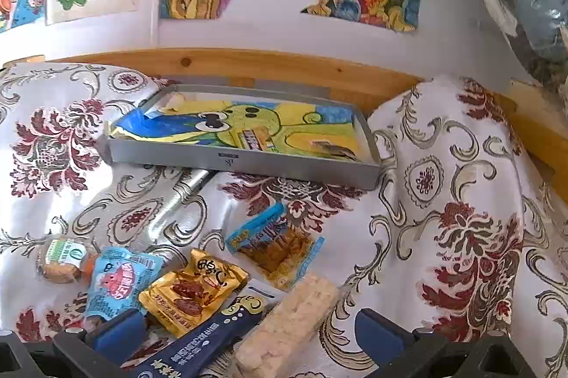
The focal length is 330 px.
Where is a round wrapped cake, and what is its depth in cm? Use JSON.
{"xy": [61, 260], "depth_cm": 29.8}
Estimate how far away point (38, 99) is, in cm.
41.0
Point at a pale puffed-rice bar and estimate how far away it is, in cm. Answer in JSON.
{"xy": [285, 338], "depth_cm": 23.5}
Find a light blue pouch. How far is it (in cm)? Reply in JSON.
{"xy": [120, 281], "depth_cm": 28.0}
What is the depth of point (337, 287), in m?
0.291
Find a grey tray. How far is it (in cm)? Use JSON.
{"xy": [246, 162], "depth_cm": 38.3}
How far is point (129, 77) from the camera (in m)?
0.499
